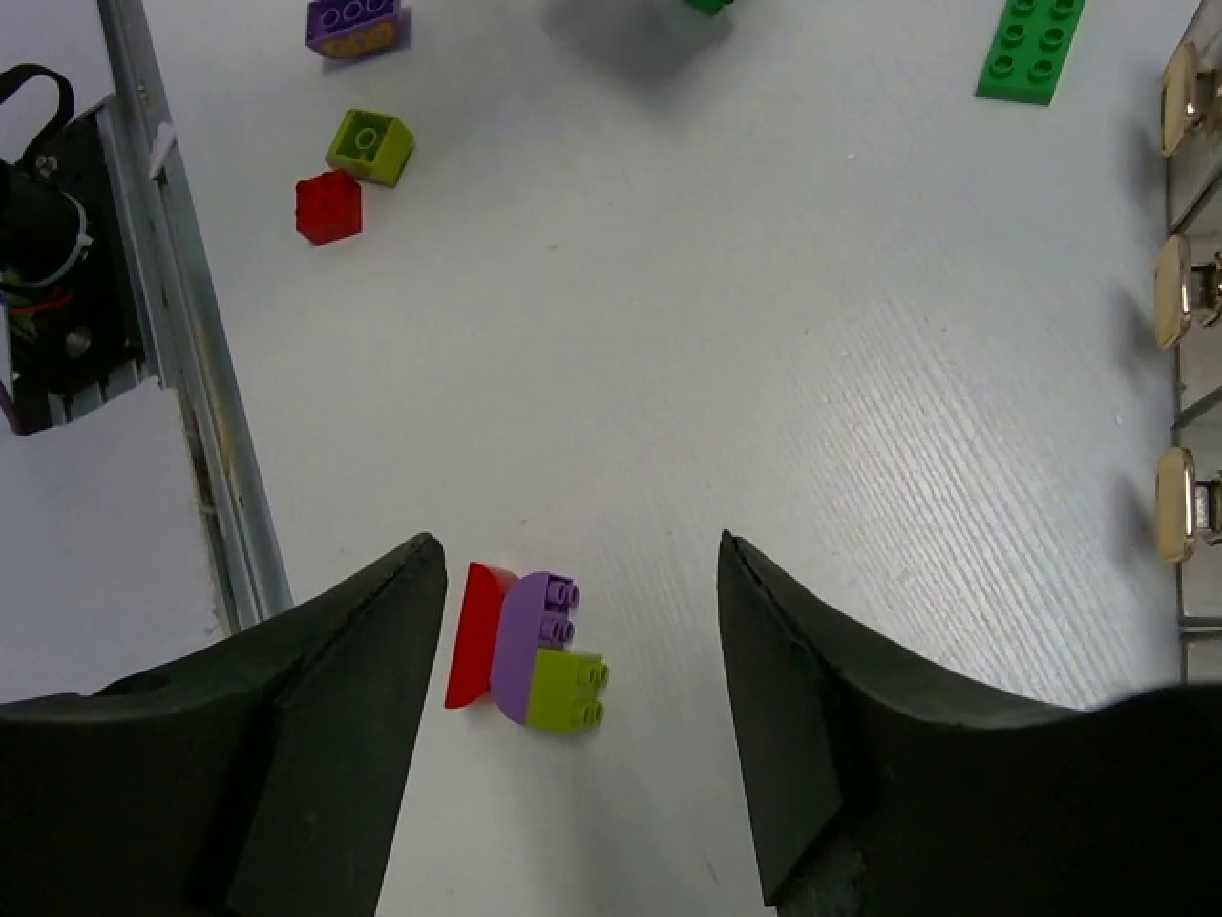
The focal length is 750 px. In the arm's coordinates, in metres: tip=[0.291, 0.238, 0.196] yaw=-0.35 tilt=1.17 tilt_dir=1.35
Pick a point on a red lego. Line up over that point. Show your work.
Red lego: at (329, 199)
Going straight down, the gripper lands at: (724, 615)
Error right in the image ≈ -0.214 m
Error up in the image ≈ 0.234 m
Image right, in the arm's axes = (cos(yaw), sin(yaw)) = (cos(-0.35), sin(-0.35)) = (0.939, -0.343)
Image up, in the arm's axes = (-sin(yaw), cos(yaw)) = (0.343, 0.939)
Move = error right × image right + error up × image up = -0.214 × (0.939, -0.343) + 0.234 × (0.343, 0.939) = (-0.121, 0.293) m
Target = tip + move = (0.291, 0.238) + (-0.121, 0.293) = (0.170, 0.531) m
Distance to move = √((-0.121)² + 0.293²) = 0.317 m
Lined up already (within 0.02 m)? 0.317 ≥ 0.02, so no
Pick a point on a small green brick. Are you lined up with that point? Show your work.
Small green brick: at (566, 682)
Going straight down, the gripper lands at: (724, 615)
Error right in the image ≈ -0.062 m
Error up in the image ≈ -0.029 m
Image right, in the arm's axes = (cos(yaw), sin(yaw)) = (cos(-0.35), sin(-0.35)) = (0.939, -0.343)
Image up, in the arm's axes = (-sin(yaw), cos(yaw)) = (0.343, 0.939)
Move = error right × image right + error up × image up = -0.062 × (0.939, -0.343) + (-0.029) × (0.343, 0.939) = (-0.068, -0.006) m
Target = tip + move = (0.291, 0.238) + (-0.068, -0.006) = (0.223, 0.232) m
Distance to move = √((-0.068)² + (-0.006)²) = 0.068 m
Lined up (within 0.02 m)? 0.068 ≥ 0.02, so no
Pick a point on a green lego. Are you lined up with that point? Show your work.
Green lego: at (1033, 39)
Going straight down, the gripper lands at: (724, 615)
Error right in the image ≈ 0.150 m
Error up in the image ≈ 0.248 m
Image right, in the arm's axes = (cos(yaw), sin(yaw)) = (cos(-0.35), sin(-0.35)) = (0.939, -0.343)
Image up, in the arm's axes = (-sin(yaw), cos(yaw)) = (0.343, 0.939)
Move = error right × image right + error up × image up = 0.150 × (0.939, -0.343) + 0.248 × (0.343, 0.939) = (0.226, 0.181) m
Target = tip + move = (0.291, 0.238) + (0.226, 0.181) = (0.517, 0.419) m
Distance to move = √(0.226² + 0.181²) = 0.290 m
Lined up (within 0.02 m)? 0.290 ≥ 0.02, so no
